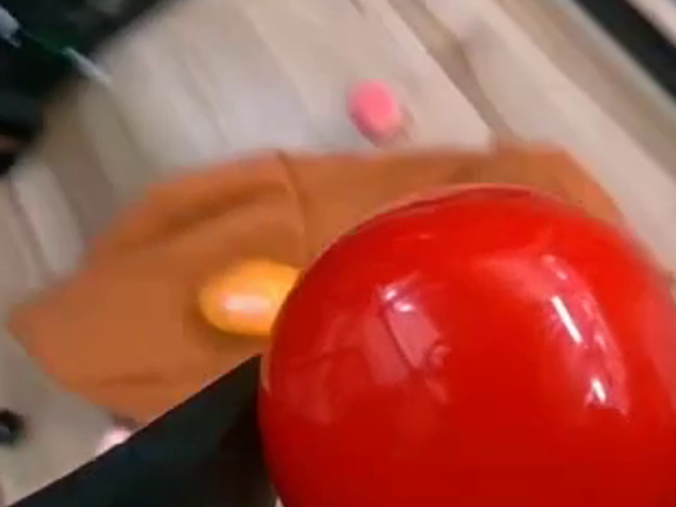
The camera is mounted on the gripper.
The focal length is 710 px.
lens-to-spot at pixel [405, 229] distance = 8 cm
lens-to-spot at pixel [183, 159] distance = 53 cm
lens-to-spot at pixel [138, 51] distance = 58 cm
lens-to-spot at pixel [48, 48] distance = 56 cm
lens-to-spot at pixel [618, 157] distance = 41 cm
